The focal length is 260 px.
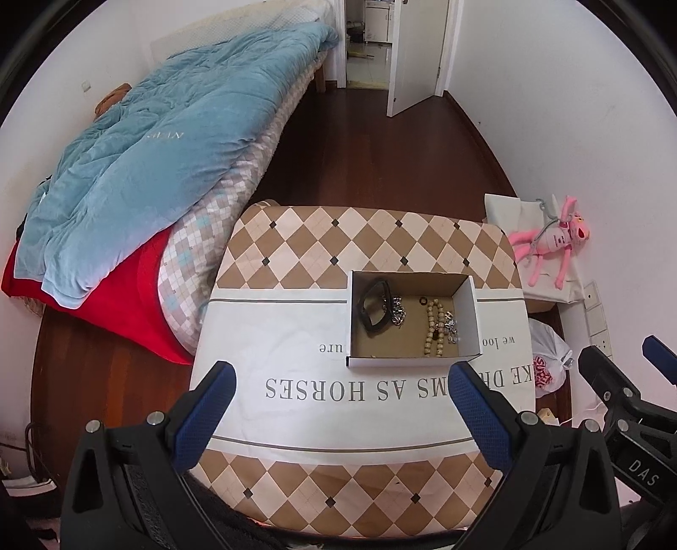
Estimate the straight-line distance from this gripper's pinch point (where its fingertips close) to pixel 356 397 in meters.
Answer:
0.246

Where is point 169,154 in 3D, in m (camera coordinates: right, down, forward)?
(-0.336, -0.262, 0.381)

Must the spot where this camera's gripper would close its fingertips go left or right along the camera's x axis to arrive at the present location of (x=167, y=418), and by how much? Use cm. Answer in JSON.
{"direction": "left", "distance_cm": 5.8}

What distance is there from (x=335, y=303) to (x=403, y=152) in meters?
1.234

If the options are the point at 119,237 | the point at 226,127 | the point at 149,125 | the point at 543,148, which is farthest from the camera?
the point at 543,148

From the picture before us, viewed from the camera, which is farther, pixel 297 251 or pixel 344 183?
pixel 344 183

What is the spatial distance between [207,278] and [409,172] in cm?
112.7

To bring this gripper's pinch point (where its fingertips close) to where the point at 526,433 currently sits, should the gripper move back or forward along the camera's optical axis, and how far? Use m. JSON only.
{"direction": "back", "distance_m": 0.073}

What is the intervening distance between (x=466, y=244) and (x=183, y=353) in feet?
2.149

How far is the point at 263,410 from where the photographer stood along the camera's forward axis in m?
0.334

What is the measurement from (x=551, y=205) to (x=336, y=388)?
102.9cm

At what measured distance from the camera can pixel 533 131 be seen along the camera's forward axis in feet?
2.531

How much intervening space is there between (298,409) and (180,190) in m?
0.446

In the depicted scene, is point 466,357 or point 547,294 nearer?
point 466,357

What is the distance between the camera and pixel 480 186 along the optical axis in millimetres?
1186

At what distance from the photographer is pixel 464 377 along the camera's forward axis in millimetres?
96

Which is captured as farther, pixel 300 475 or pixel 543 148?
pixel 543 148

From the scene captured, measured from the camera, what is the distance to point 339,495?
277mm

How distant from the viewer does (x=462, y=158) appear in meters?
1.297

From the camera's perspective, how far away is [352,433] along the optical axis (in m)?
0.320

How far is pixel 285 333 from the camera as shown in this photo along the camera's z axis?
38.7 cm

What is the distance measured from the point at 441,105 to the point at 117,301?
237.8 cm

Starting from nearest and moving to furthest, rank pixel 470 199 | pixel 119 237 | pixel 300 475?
pixel 300 475 → pixel 119 237 → pixel 470 199

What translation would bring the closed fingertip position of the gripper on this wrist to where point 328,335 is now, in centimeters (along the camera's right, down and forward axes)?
(-1.8, 3.7, 25.5)

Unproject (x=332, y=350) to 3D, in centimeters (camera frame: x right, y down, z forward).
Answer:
(-1.2, 9.2, 37.5)

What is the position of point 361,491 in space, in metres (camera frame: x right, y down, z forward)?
(0.029, 0.283, 0.279)

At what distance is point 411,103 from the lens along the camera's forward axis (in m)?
1.547
